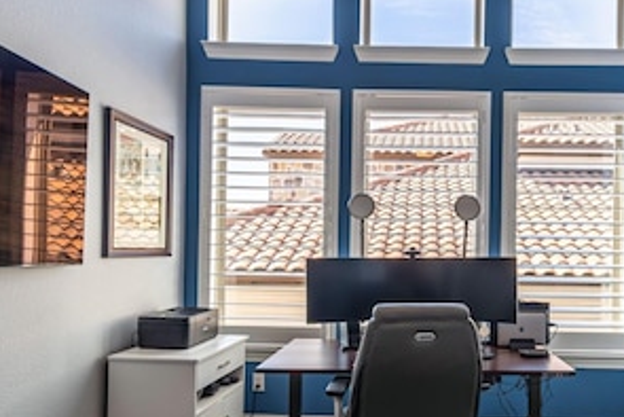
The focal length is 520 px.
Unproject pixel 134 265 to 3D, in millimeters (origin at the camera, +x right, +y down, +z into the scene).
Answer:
(-935, 333, 3139)

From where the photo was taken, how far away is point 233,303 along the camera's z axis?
360 cm

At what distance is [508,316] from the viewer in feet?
8.65

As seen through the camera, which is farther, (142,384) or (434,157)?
(434,157)

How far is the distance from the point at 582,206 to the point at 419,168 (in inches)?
43.0

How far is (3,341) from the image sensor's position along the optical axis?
7.35ft

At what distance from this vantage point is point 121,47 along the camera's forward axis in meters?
3.06

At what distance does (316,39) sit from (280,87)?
44 centimetres

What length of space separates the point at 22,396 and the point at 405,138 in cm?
239

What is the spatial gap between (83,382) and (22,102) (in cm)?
129

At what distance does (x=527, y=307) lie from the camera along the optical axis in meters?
2.73

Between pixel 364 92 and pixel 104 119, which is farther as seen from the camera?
pixel 364 92

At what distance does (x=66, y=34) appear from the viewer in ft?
8.69

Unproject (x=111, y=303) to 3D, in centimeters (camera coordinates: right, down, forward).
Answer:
(-99, 51, 292)

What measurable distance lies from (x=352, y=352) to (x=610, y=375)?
5.82 feet

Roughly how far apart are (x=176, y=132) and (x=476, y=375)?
2.57m

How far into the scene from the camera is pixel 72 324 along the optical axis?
2.64m

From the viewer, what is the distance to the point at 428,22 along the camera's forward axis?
3.57 meters

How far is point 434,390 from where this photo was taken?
71.1 inches

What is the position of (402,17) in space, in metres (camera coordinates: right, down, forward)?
(0.66, -1.29, 3.61)
